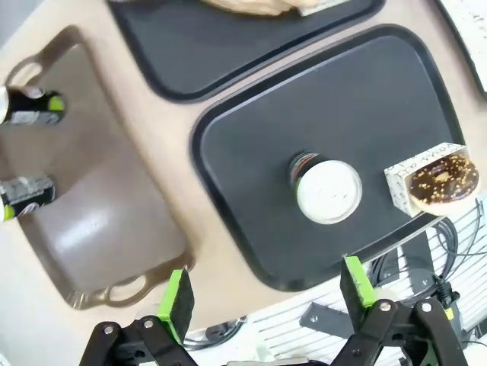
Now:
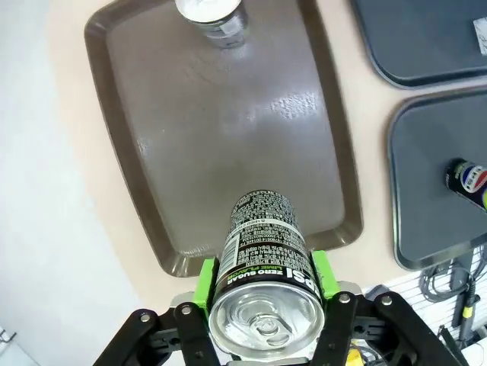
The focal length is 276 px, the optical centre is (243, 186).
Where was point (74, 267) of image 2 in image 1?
[28, 311]
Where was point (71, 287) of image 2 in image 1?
[32, 328]
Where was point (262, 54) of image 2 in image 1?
[78, 118]
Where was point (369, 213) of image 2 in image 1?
[209, 236]
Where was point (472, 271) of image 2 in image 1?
[439, 268]
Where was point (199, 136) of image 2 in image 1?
[59, 195]
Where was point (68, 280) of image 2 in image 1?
[29, 323]
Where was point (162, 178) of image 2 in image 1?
[49, 231]
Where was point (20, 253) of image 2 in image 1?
out of view
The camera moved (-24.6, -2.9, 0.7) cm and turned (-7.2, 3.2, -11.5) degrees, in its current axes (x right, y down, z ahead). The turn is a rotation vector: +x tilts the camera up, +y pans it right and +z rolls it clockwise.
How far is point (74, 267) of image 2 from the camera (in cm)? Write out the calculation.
Same point in image 1: (28, 311)
Lens distortion: too large to triangulate
Depth ≈ 44.2 cm
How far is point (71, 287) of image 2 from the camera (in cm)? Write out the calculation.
Same point in image 1: (32, 328)
Lens distortion: too large to triangulate
Depth ≈ 46.4 cm
